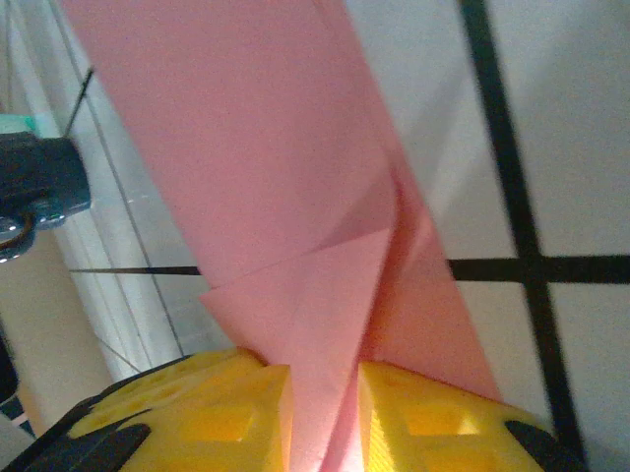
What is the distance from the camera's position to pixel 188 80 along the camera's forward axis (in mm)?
115

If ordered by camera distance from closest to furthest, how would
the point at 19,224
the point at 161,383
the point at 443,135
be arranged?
the point at 443,135
the point at 161,383
the point at 19,224

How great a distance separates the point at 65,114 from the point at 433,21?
0.878 feet

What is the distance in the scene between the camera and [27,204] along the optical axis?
0.235 meters

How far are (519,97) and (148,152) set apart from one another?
146 millimetres

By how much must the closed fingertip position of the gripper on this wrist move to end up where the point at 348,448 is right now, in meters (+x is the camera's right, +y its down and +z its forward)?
(0.008, 0.027, 0.021)

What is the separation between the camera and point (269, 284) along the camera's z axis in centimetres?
11.8

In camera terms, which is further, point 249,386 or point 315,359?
point 315,359

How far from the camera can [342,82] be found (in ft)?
0.236

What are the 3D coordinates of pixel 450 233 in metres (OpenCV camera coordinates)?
(0.023, -0.001, 0.065)

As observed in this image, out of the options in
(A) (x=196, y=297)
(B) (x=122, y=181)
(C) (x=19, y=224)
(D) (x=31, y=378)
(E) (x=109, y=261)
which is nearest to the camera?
(A) (x=196, y=297)

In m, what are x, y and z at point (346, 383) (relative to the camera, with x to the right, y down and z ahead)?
(0.008, 0.038, 0.104)

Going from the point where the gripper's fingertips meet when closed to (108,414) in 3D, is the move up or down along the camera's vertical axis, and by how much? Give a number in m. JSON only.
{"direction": "down", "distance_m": 0.024}

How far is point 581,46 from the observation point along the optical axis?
4.4 centimetres

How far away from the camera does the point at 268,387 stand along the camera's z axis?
3.02 inches

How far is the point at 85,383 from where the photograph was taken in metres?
0.590

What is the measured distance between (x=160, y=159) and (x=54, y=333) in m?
0.558

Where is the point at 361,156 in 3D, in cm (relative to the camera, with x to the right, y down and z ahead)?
(0.9, -1.6, 7.4)

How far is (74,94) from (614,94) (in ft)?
0.823

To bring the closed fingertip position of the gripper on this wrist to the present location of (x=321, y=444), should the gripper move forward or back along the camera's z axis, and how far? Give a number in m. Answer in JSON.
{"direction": "forward", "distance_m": 0.035}

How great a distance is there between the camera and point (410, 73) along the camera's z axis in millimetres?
61

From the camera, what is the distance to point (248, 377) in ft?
0.270

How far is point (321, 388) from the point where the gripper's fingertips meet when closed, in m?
0.024

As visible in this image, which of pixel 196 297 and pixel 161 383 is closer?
pixel 161 383

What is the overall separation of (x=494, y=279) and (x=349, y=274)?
3.4 centimetres

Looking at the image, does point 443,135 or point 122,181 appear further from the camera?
point 122,181

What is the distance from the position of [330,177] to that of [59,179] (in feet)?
0.772
